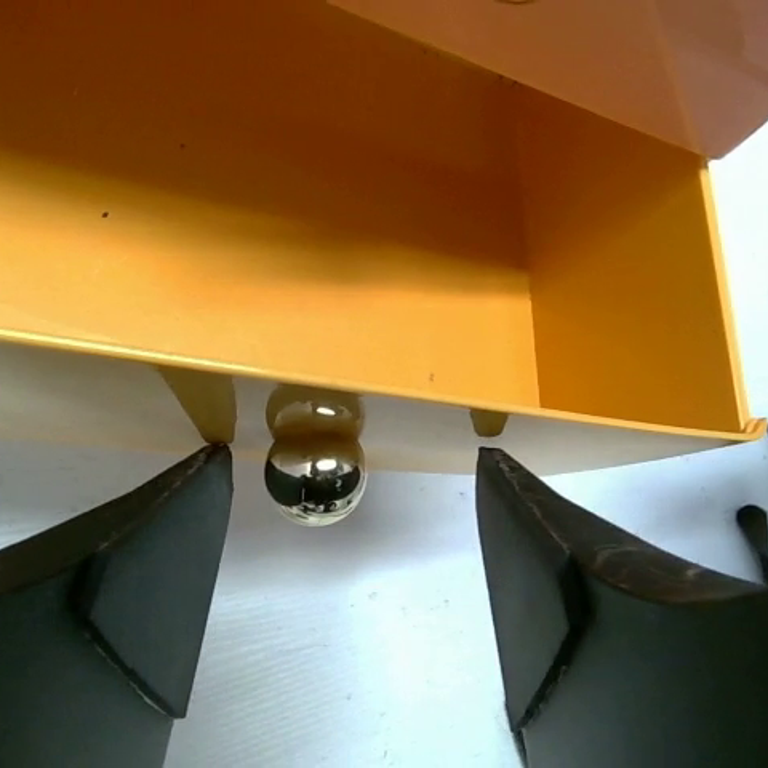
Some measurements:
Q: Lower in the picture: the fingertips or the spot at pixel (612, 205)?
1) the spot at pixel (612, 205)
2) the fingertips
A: 2) the fingertips
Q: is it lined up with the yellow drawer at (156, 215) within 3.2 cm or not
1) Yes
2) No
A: 2) No
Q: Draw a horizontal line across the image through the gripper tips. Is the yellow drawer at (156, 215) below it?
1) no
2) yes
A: 1) no
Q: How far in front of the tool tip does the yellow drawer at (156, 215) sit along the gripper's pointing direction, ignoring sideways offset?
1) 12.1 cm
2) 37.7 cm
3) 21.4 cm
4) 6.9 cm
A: 4) 6.9 cm
